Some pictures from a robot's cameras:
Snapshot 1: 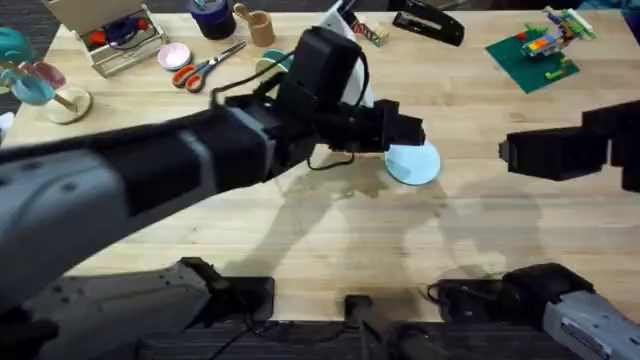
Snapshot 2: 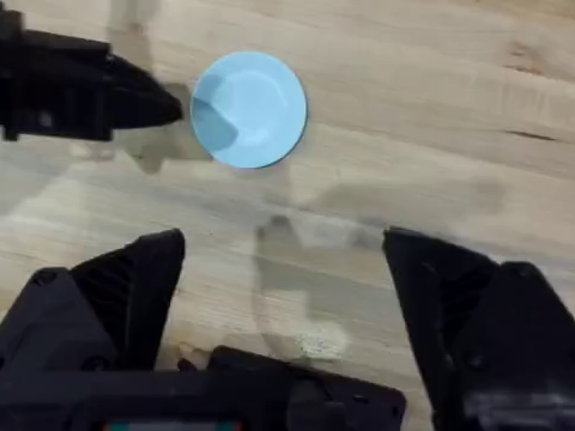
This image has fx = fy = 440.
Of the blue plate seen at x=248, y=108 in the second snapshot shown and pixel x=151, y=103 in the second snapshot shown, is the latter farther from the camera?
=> No.
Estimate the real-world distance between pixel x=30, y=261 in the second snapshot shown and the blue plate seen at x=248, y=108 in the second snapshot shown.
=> 28 cm.
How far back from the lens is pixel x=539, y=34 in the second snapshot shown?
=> 42 cm.
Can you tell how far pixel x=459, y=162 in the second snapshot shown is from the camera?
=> 43 cm.
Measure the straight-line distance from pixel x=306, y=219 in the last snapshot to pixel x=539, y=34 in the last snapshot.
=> 29 cm.
